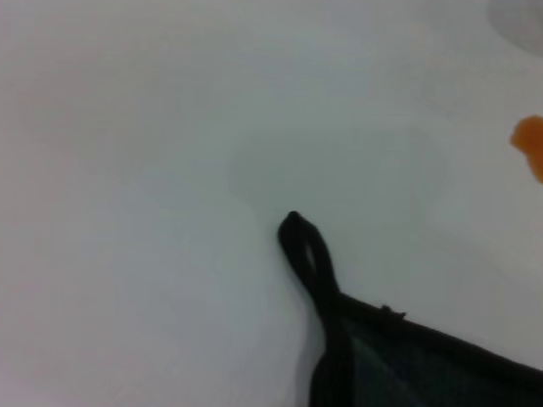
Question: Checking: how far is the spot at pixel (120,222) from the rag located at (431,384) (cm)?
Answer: Around 14.2 cm.

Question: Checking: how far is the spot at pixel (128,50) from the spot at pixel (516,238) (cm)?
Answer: Around 21.5 cm.

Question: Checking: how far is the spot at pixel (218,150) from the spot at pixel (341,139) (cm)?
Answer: Around 5.9 cm.

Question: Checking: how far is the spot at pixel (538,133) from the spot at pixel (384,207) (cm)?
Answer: Around 9.1 cm.

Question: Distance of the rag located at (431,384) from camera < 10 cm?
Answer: no

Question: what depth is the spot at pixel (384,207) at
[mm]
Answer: 264 mm.

